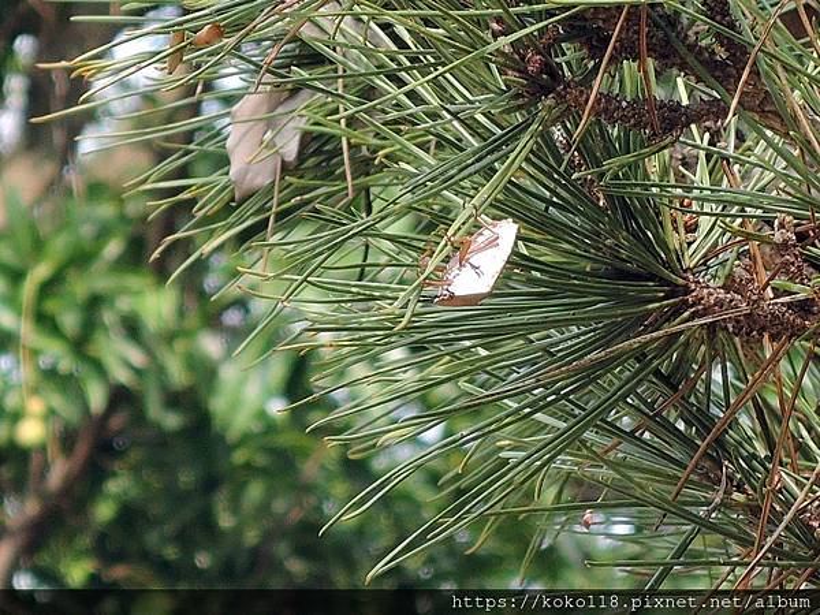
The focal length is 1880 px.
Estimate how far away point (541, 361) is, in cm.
62.5
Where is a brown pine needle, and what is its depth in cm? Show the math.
Pixel: (599, 79)
Edges: (570, 155), (627, 4)
Apparent size = sqrt((627 - 570)^2 + (155 - 4)^2) = 161 px
Actual size: about 4.5 cm
Depth = focal length * actual size / apparent size = 1880 * 4.5 / 161 = 52.5 cm
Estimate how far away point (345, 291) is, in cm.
63.8
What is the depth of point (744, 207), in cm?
56.8
